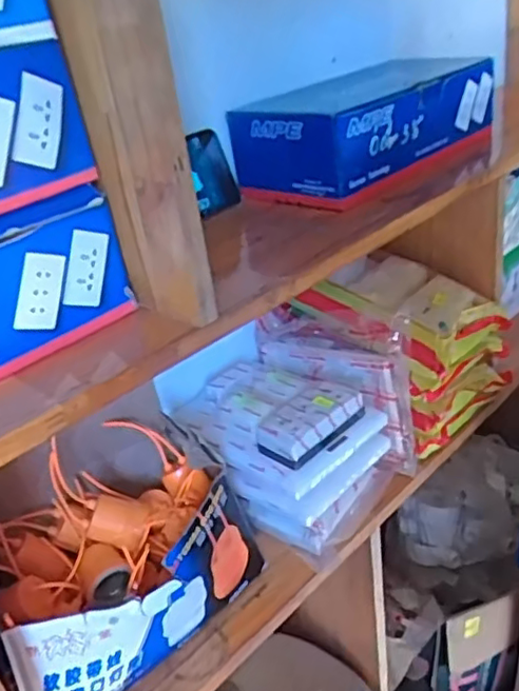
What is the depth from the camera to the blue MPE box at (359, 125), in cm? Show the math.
Edges: (234, 168), (494, 88)
Real span across the view ≈ 29.5 cm
Apparent span = √((494 - 234)² + (168 - 88)²) = 272 px
Focal length ≈ 650 px
Depth = focal length · real span / apparent span = 650 · 29.5 / 272 = 70.5 cm
